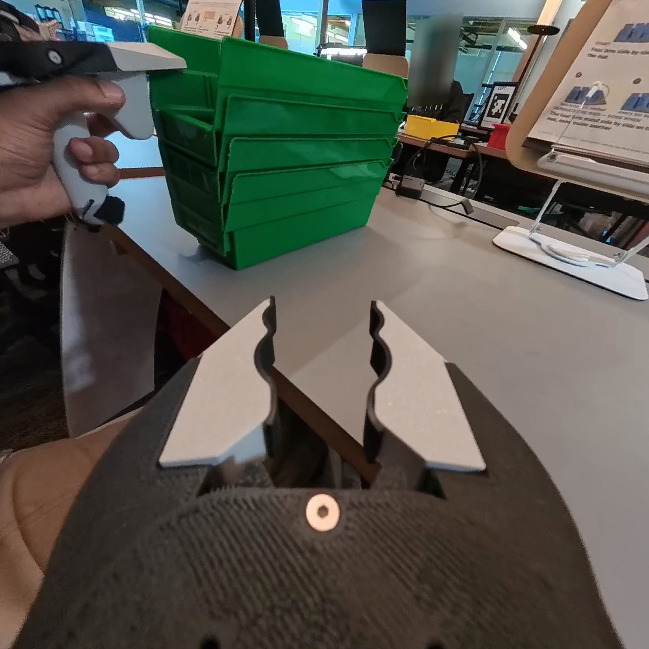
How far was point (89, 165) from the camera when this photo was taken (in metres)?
0.23

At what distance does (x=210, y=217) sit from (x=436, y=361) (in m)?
0.26

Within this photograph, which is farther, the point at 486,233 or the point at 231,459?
the point at 486,233

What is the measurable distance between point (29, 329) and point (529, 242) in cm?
140.1

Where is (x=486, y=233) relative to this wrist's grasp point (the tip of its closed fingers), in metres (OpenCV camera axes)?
(0.317, -0.164, 0.380)

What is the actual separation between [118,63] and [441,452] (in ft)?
1.02

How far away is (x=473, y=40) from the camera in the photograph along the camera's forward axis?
4930 mm

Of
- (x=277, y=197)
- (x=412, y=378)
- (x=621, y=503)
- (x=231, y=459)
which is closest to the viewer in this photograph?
(x=231, y=459)

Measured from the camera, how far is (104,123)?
0.778ft

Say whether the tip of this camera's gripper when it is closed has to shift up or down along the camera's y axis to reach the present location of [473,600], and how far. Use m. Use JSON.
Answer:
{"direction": "down", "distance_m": 0.055}

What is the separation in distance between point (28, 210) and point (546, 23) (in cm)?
735.6

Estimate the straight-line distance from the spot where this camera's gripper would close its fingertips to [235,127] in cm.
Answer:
17.5

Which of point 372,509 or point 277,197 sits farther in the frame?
point 277,197

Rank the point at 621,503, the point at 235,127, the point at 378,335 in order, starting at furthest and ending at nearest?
the point at 235,127, the point at 621,503, the point at 378,335

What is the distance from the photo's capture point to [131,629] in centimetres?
3.8

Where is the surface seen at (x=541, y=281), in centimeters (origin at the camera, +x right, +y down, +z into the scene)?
(32.1, -6.4, 40.4)

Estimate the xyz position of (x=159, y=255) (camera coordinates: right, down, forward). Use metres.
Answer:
(-0.187, -0.079, 0.308)

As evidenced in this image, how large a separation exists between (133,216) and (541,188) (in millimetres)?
2170

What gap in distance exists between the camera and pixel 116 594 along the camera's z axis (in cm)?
4.1

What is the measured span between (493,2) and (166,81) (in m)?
7.65

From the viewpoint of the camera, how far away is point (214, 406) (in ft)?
0.25

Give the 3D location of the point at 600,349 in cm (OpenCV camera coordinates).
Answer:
(29.8, 2.6, 29.4)

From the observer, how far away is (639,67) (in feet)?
1.11

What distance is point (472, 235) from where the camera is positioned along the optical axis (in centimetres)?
51.1

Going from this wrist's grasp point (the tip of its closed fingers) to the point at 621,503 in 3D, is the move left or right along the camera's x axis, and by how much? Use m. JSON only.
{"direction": "right", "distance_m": 0.187}

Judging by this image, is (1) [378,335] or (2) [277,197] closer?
(1) [378,335]

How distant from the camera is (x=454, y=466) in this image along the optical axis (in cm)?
6.2
